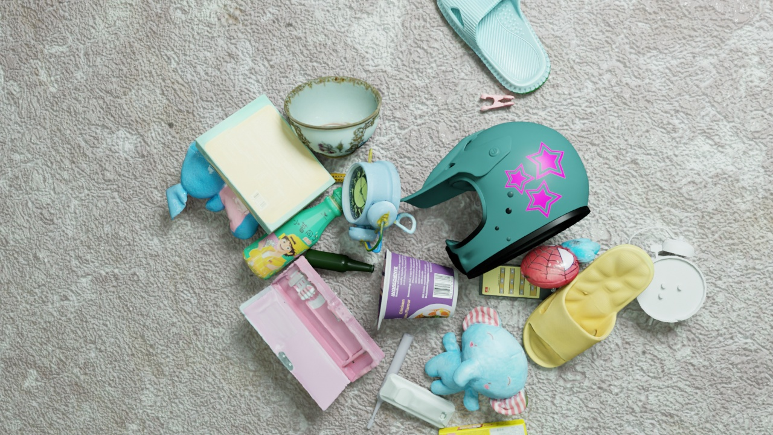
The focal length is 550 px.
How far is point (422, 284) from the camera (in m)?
0.873
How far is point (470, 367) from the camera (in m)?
0.874
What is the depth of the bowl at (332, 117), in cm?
93.4
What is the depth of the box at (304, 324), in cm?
94.8
